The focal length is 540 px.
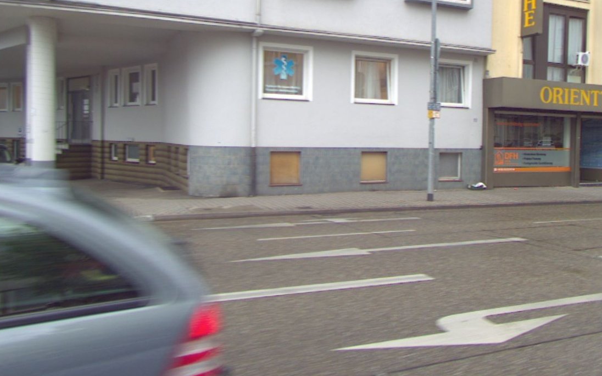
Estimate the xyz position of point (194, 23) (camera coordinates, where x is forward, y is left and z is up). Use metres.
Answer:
(13.46, 2.68, 3.98)

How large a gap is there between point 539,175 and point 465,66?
15.5ft

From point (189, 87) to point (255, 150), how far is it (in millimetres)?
2383

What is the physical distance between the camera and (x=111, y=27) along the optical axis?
621 inches

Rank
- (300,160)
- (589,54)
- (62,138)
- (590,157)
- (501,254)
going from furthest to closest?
(62,138)
(590,157)
(589,54)
(300,160)
(501,254)

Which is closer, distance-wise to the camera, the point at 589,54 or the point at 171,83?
the point at 171,83

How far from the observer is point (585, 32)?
747 inches

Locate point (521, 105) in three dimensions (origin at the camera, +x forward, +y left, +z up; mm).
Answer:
(17025, -7079, 2560)

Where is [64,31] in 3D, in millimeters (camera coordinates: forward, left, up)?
(16275, 7157, 4573)

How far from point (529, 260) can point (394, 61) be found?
9.88 metres

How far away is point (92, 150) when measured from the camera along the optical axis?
881 inches

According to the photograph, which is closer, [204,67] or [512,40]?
[204,67]

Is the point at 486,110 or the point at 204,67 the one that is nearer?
the point at 204,67

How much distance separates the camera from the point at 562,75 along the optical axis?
18847mm

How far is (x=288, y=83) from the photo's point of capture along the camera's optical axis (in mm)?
15042

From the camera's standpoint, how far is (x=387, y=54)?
15.8 metres

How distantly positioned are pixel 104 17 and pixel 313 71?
18.1 ft

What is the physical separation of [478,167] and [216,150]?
342 inches

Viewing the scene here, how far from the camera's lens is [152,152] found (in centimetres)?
1952

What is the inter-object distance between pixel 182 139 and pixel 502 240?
9.53m

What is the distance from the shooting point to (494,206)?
13.6 metres

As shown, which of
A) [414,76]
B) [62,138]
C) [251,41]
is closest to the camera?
[251,41]

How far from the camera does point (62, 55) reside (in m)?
19.7
